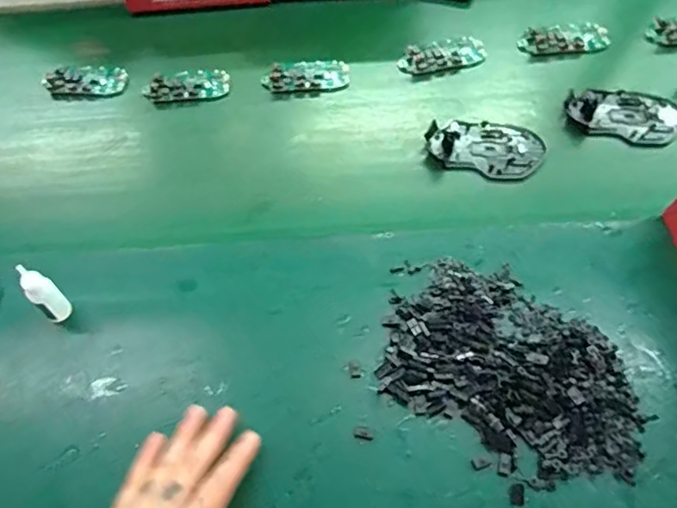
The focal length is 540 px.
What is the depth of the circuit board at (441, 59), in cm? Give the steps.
Endpoints: (396, 64), (485, 49)
Actual span ≈ 10.4 cm
Apparent span = √((485 - 396)² + (64 - 49)²) = 90 px
Distance = focal length · actual span / apparent span = 540 · 10.4 / 90 = 62.4 cm
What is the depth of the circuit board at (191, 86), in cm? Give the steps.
Endpoints: (143, 89), (230, 84)
Actual span ≈ 10.2 cm
Apparent span = √((230 - 143)² + (89 - 84)²) = 87 px
Distance = focal length · actual span / apparent span = 540 · 10.2 / 87 = 63.3 cm
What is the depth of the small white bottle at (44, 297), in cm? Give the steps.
Endpoints: (15, 267), (69, 317)
Actual span ≈ 6.1 cm
Apparent span = √((69 - 15)² + (317 - 267)²) = 74 px
Distance = focal length · actual span / apparent span = 540 · 6.1 / 74 = 44.5 cm
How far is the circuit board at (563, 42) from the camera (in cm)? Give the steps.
Endpoints: (516, 43), (608, 36)
Actual span ≈ 10.8 cm
Apparent span = √((608 - 516)² + (43 - 36)²) = 92 px
Distance = focal length · actual span / apparent span = 540 · 10.8 / 92 = 63.4 cm
